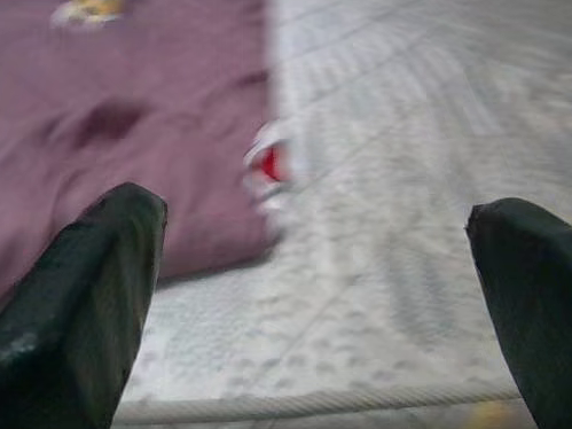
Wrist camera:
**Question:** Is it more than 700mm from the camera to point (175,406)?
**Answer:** nope

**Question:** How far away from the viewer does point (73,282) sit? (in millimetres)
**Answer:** approx. 62mm

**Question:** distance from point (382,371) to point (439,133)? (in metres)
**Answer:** approx. 0.295m

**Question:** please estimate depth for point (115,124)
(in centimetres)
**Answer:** approx. 37.1cm

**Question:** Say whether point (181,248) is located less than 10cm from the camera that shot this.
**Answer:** nope

